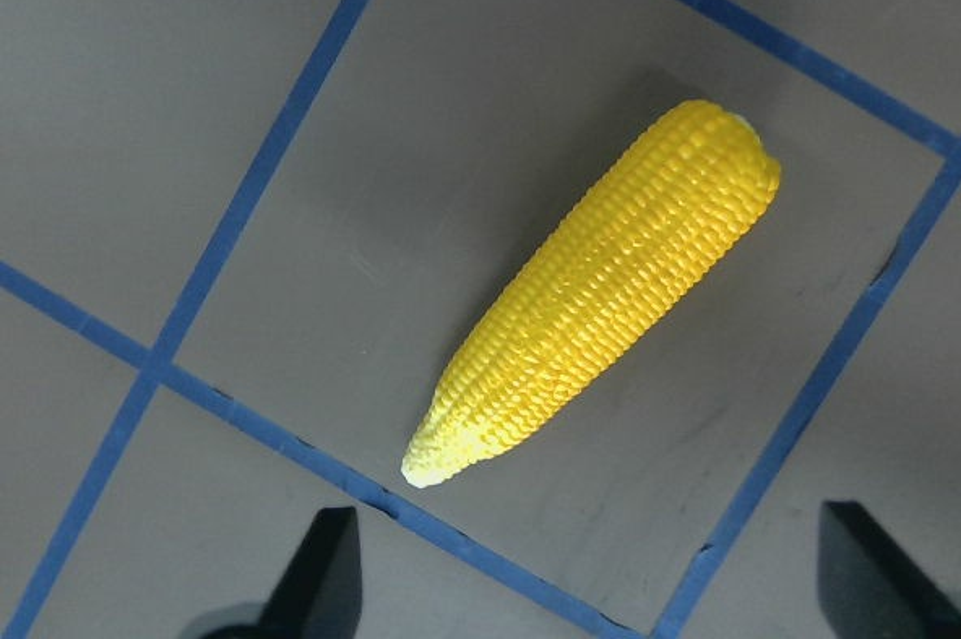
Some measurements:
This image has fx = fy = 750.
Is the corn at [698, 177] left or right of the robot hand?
The corn at [698, 177]? right.

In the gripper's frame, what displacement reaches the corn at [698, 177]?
You'd move 4.6 centimetres right, 7.3 centimetres up and 9.9 centimetres forward.

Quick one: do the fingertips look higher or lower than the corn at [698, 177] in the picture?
In the picture, the fingertips appear lower than the corn at [698, 177].

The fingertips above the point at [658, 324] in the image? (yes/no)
No.

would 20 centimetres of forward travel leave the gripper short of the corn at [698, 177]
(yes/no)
No

